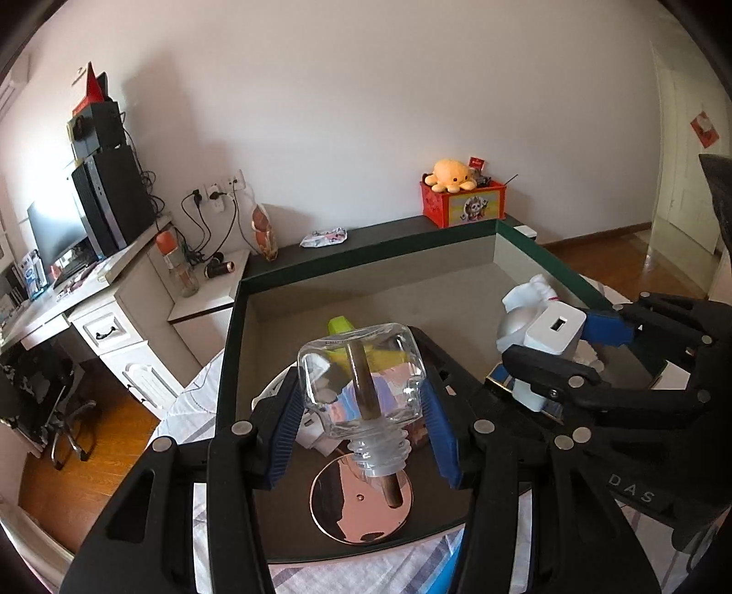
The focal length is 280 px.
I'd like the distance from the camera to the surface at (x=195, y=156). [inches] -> 34.5
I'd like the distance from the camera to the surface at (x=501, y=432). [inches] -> 2.7
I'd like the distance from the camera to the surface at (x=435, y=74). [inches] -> 33.9
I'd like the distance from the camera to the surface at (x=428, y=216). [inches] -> 46.3
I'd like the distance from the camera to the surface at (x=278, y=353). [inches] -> 9.4
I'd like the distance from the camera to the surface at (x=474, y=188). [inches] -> 38.2
